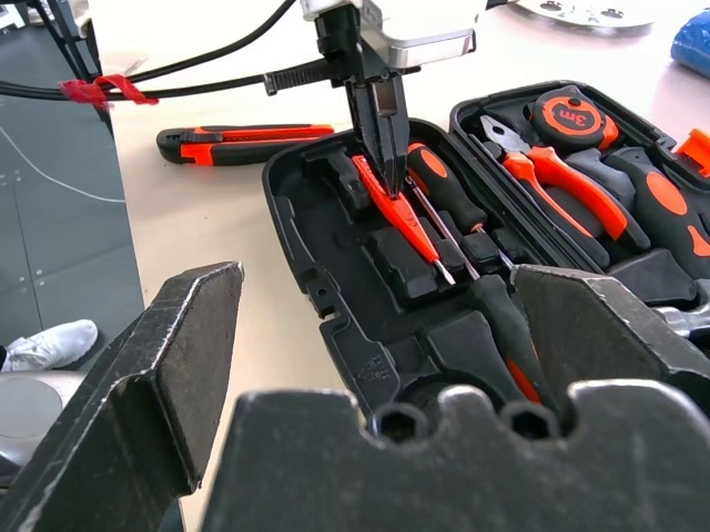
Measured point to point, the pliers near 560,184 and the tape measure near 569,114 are 7.4 cm apart.
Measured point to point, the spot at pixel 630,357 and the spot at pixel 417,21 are 16.8 cm apart.
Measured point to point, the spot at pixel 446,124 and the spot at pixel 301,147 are 14.6 cm apart.
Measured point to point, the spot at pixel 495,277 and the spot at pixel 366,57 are 13.6 cm apart.
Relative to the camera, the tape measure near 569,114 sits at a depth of 33.3 cm.
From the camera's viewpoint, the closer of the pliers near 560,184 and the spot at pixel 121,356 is the spot at pixel 121,356.
